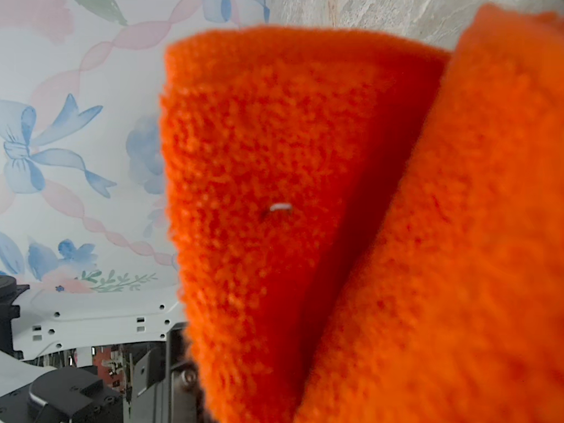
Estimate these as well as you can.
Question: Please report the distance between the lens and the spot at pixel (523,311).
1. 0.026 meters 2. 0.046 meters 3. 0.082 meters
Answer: 2. 0.046 meters

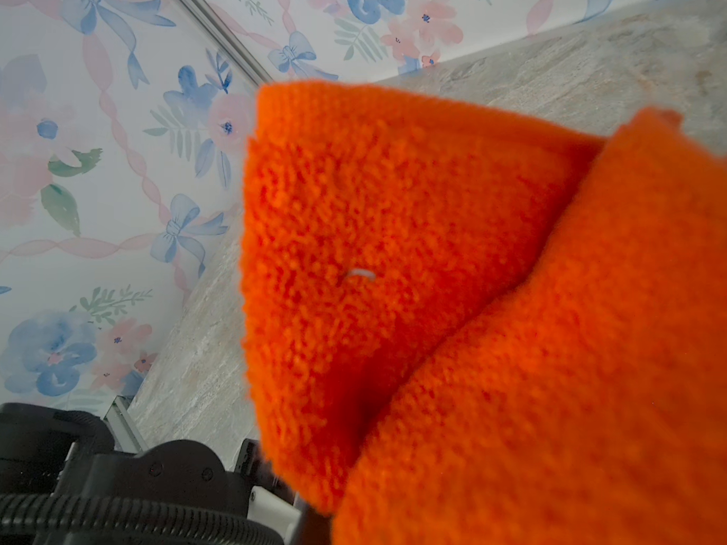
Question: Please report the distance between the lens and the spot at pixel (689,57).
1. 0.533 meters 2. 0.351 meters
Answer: 2. 0.351 meters

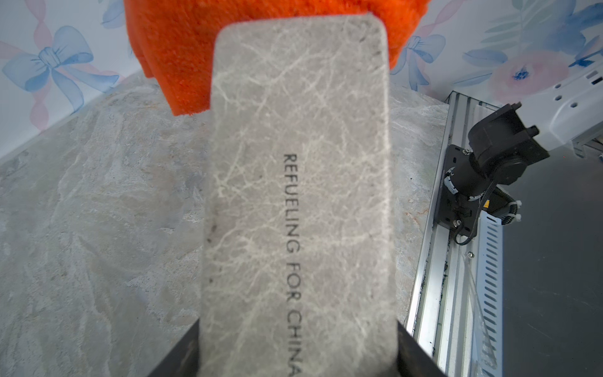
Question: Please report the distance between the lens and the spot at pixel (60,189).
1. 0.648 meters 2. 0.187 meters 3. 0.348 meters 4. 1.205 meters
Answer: 3. 0.348 meters

